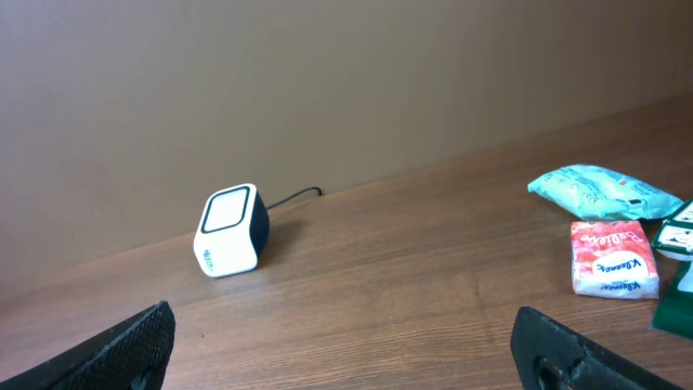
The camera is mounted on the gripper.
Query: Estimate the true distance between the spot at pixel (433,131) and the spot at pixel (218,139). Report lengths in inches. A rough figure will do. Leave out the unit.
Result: 15
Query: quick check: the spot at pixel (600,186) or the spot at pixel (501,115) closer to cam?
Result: spot at pixel (600,186)
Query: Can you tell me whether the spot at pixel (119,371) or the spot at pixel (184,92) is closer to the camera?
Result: spot at pixel (119,371)
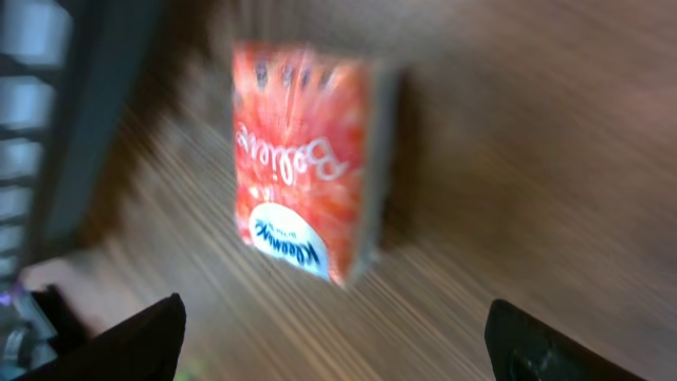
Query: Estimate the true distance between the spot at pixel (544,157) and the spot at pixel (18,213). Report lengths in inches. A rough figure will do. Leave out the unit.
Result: 10
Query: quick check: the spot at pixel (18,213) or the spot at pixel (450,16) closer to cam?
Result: spot at pixel (450,16)
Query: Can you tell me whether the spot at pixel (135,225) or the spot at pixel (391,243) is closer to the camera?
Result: spot at pixel (391,243)
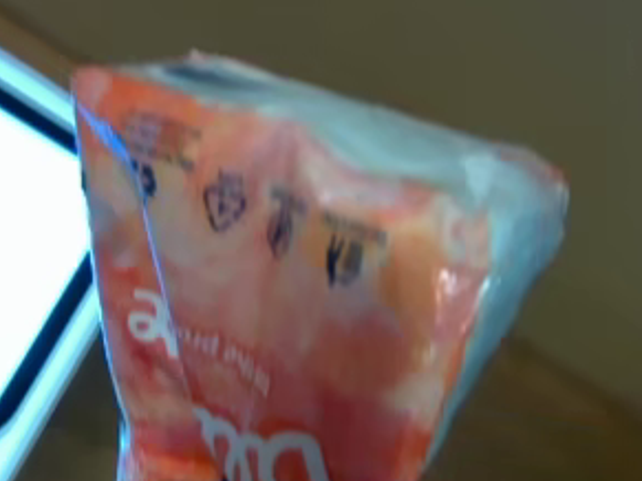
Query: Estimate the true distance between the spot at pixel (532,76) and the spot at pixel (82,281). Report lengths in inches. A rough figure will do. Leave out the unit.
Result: 6
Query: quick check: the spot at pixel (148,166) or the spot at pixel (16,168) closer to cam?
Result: spot at pixel (148,166)
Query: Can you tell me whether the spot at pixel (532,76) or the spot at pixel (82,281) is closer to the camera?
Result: spot at pixel (82,281)
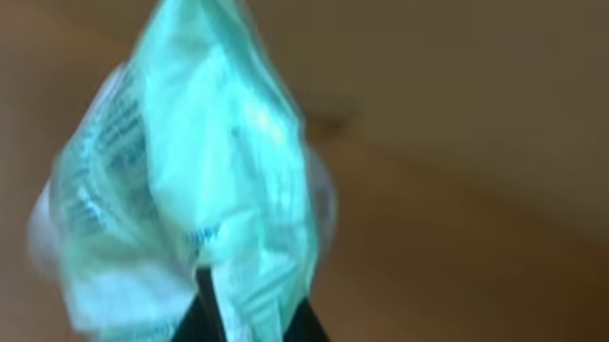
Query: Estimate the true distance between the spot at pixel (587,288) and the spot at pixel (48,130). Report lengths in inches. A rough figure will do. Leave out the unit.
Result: 17
